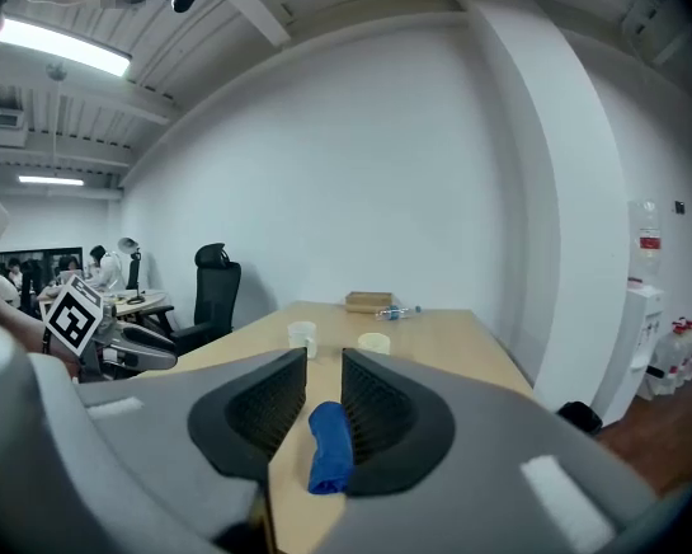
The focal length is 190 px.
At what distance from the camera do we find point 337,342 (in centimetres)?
67.6

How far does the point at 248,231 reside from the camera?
3.969 feet

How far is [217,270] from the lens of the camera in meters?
1.08

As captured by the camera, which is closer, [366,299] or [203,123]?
[366,299]

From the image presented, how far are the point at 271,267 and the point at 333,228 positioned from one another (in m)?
0.51

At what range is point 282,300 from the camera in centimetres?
122.5

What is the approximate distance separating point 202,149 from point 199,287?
4.210ft

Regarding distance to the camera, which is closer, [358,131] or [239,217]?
[358,131]

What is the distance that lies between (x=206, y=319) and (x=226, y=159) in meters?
1.22

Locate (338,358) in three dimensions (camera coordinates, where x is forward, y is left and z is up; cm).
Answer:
(56.8, 2.1, -25.1)

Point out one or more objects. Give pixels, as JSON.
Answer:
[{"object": "cloth", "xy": [328, 446]}]

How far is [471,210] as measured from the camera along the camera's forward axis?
81.6 centimetres

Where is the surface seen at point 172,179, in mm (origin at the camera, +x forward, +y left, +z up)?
(1426, 1885, 1022)

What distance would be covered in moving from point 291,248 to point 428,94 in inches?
47.54

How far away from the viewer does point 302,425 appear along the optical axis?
0.33 meters

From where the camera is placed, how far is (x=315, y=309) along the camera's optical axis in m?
1.04

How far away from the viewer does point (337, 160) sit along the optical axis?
956 millimetres

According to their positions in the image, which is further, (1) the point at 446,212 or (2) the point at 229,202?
(2) the point at 229,202
